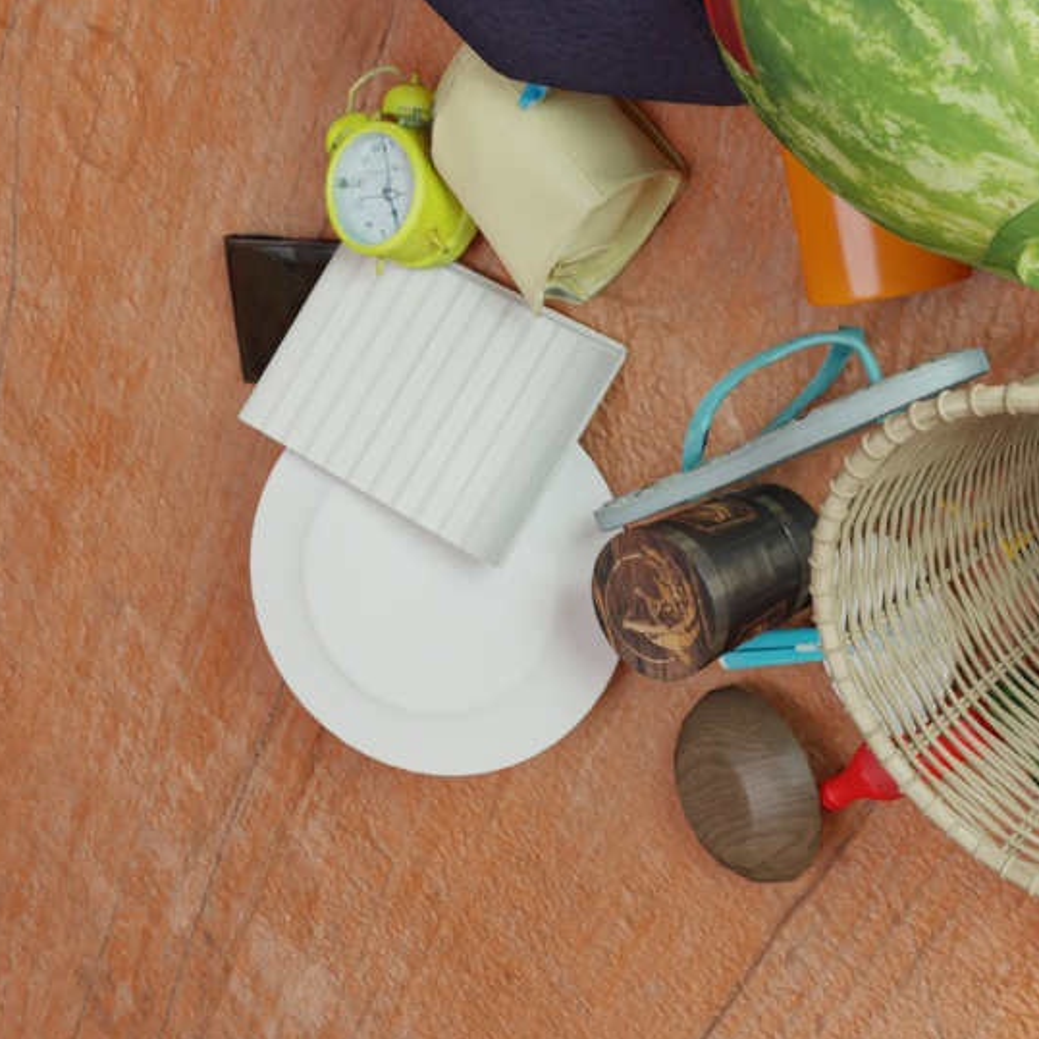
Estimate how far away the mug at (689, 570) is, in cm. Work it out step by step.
Edge pixels: (592, 602), (816, 517)
Actual size ~ 12.6 cm
Size in pixels = sqrt((816 - 592)**2 + (602 - 517)**2) = 240 px
Focal length ~ 1770 px
Depth = focal length * actual size / size in pixels = 1770 * 12.6 / 240 = 92.9 cm
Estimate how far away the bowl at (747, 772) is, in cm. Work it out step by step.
Edge pixels: (715, 689), (780, 882)
Actual size ~ 11.5 cm
Size in pixels = sqrt((780 - 715)**2 + (882 - 689)**2) = 204 px
Depth = focal length * actual size / size in pixels = 1770 * 11.5 / 204 = 99.8 cm
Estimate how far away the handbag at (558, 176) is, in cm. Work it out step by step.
Edge pixels: (451, 61), (632, 259)
Actual size ~ 14.2 cm
Size in pixels = sqrt((632 - 451)**2 + (259 - 61)**2) = 268 px
Depth = focal length * actual size / size in pixels = 1770 * 14.2 / 268 = 93.8 cm
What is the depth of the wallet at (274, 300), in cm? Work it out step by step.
Edge pixels: (252, 234), (252, 384)
Actual size ~ 9.6 cm
Size in pixels = 384 - 234 = 150 px
Depth = focal length * actual size / size in pixels = 1770 * 9.6 / 150 = 113.3 cm
